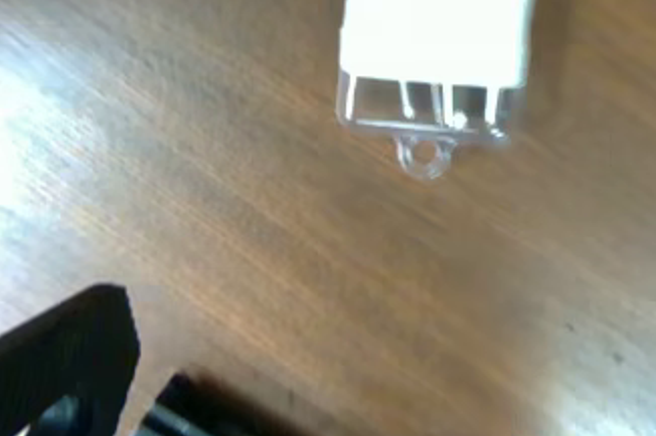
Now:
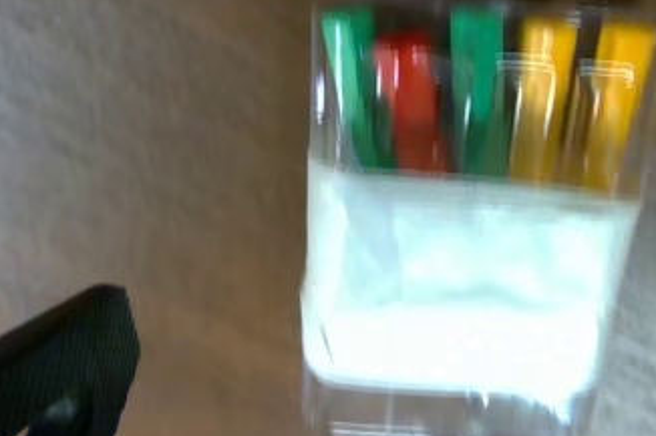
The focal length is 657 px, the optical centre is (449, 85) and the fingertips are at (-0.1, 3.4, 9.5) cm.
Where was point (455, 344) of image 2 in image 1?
[431, 40]
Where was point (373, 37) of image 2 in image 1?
out of view
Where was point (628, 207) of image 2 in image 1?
out of view
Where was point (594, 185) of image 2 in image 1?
out of view
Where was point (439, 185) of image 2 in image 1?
out of view
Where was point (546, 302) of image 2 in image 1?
[484, 11]
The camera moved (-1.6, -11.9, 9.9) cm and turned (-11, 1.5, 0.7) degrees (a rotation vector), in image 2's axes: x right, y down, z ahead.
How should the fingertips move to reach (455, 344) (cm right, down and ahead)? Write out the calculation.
In image 1: (431, 40)
Lens distortion: small
Without the rotation = (431, 40) rotated by (11, -1.5, -0.7) degrees = (411, -90)
Parallax in y = -90 − 344 = -434 px
Pixels from centre = -90 − 85 = -175 px
Depth = (focal length × move down − pixels from centre × move ahead) / parallax = (657 × (-11.9) − (-175) × 9.9) / (-434) = (-7818.3 − (-1732.5)) / (-434) = -6085.8 / (-434) = 14.0 cm
Right of the camera = (x − centre x) × depth / focal length = (455 − 449) × 14.0 / 657 = 0.1 cm
Down from the camera = (y − centre y) × depth / focal length = (344 − 85) × 14.0 / 657 = 5.5 cm
From the fingertips = (right, down, depth) − fingertips = (0.1, 5.5, 14.0) − (-0.1, 3.4, 9.5) = (0.2, 2.1, 4.5) cm
Would the fingertips close on that exact spot? no
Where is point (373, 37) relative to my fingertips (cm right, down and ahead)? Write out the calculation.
In image 1: out of view, so can't triangulate
Estimated depth ≈ 12.7 cm
Right of the camera = (x − centre x) × depth / focal length = (373 − 449) × 12.7 / 657 = -1.5 cm
Down from the camera = (y − centre y) × depth / focal length = (37 − 85) × 12.7 / 657 = -0.9 cm
From the fingertips = (right, down, depth) − fingertips = (-1.5, -0.9, 12.7) − (-0.1, 3.4, 9.5) = (-1.4, -4.3, 3.2) cm
Would the fingertips close on that exact spot? no
